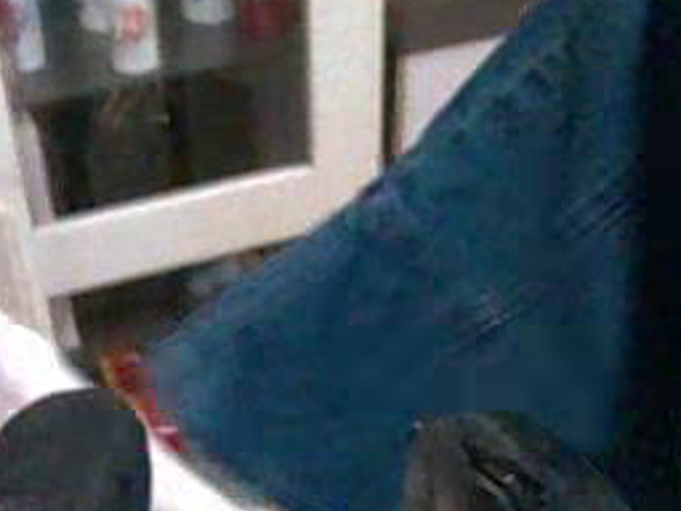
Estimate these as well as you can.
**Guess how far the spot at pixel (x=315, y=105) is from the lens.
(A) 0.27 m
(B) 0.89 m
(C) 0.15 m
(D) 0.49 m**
B

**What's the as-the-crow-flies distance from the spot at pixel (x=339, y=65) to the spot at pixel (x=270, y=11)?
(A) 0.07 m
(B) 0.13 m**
A

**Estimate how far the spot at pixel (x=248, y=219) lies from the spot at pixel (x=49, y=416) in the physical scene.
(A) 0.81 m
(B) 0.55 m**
A

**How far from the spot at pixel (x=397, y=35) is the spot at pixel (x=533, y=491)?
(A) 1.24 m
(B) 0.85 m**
B

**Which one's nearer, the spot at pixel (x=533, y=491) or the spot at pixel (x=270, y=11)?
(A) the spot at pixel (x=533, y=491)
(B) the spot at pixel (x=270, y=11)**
A

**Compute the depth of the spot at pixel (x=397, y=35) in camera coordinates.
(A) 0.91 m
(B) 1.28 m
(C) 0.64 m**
A

